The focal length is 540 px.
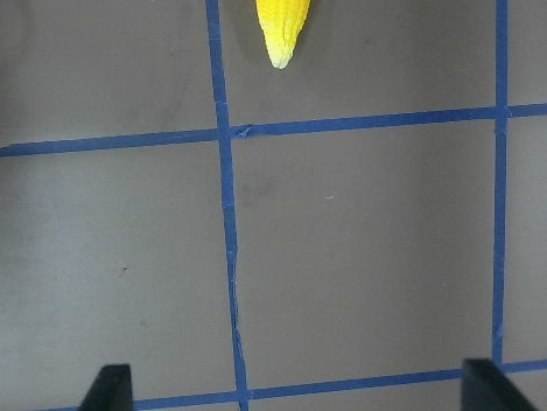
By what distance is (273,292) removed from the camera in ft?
1.580

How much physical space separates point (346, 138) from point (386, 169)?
0.146 feet

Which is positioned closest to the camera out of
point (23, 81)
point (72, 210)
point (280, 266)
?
point (23, 81)

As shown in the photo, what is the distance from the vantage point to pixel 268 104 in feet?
1.456

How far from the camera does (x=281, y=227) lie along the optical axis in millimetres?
469

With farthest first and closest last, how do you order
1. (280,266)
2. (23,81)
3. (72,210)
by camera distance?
1. (280,266)
2. (72,210)
3. (23,81)

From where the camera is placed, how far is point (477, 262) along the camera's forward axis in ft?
1.622

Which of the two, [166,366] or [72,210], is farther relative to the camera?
[166,366]

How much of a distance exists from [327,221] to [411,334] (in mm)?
134

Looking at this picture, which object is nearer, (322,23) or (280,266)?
(322,23)

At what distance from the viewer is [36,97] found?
42.4cm

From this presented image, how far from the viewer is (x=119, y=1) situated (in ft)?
1.356

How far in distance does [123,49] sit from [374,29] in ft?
0.670

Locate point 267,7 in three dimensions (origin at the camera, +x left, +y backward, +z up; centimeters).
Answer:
(0.4, -39.3, 14.6)

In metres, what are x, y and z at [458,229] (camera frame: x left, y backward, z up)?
(-0.163, -0.486, -0.021)

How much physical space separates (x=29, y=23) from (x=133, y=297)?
0.785ft

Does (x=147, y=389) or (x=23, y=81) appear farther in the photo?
(x=147, y=389)

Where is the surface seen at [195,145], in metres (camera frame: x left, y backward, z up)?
(0.065, -0.445, 0.050)

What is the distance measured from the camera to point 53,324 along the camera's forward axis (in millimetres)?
468

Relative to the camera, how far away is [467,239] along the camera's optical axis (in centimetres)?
48.9

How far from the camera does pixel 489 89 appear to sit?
1.507 ft

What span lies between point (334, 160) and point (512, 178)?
0.521 feet

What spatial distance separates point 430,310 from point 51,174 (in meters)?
0.351
